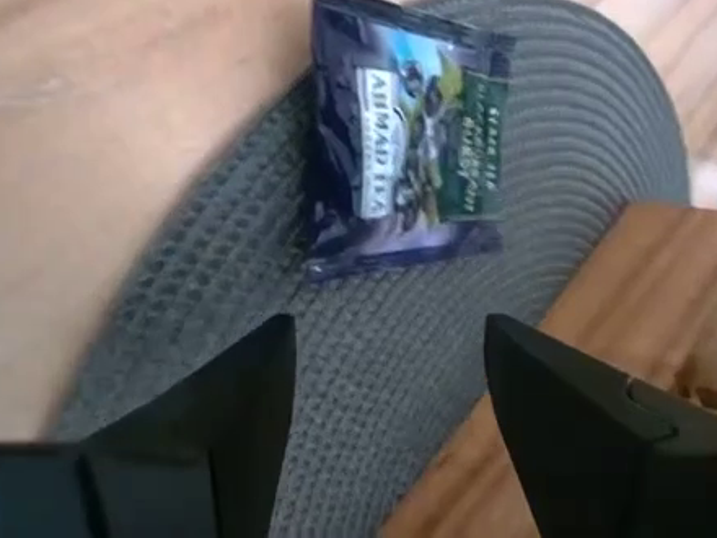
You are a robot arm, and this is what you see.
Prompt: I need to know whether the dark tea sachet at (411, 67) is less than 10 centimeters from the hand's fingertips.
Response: Yes

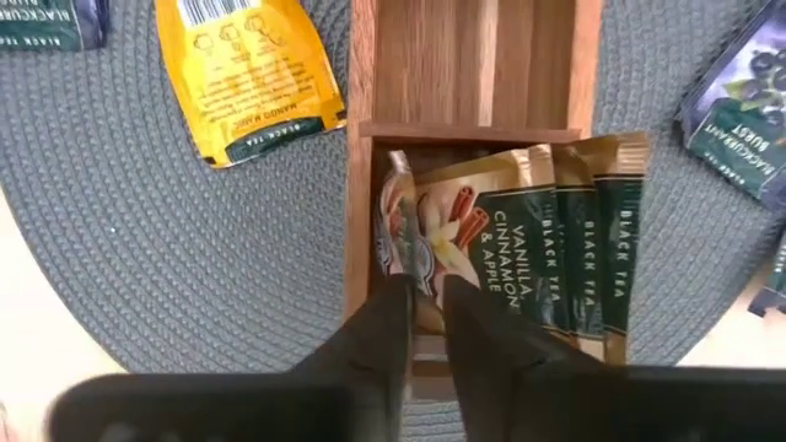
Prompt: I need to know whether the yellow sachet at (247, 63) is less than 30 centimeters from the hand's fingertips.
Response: Yes

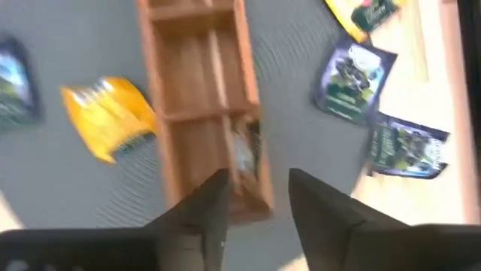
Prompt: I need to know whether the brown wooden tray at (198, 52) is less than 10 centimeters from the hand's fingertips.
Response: No

